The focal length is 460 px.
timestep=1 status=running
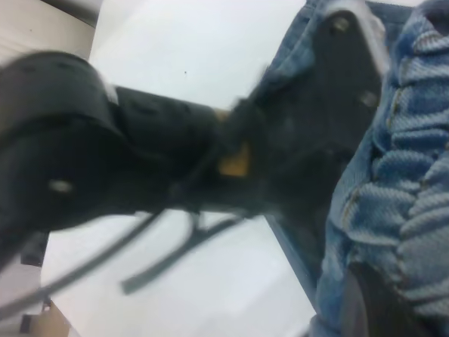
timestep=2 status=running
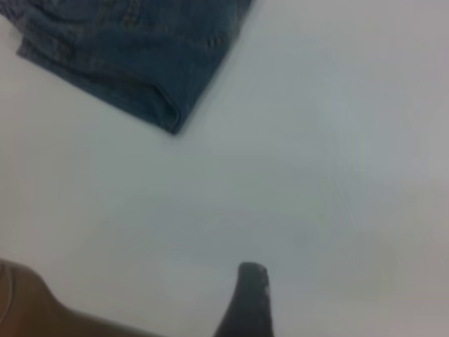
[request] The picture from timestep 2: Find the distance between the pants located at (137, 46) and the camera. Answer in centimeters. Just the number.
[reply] 53.2
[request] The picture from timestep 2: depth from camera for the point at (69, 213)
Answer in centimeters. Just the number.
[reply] 44.5
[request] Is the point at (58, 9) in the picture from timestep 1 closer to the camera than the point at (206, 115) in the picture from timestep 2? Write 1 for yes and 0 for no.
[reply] 0
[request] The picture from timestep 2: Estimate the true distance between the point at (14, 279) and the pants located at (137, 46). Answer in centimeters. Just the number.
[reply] 28.4
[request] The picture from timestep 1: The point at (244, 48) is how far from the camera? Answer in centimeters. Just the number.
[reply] 52.1
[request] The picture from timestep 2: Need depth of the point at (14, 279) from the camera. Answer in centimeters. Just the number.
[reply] 41.0
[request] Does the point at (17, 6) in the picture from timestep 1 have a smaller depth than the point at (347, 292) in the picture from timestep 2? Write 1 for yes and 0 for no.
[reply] 0
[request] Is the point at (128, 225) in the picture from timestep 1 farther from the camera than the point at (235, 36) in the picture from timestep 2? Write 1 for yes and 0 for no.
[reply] 1
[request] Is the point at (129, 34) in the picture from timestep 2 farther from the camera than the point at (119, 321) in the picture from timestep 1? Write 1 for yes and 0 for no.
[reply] 0
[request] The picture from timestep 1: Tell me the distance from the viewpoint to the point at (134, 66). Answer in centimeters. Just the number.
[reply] 73.9
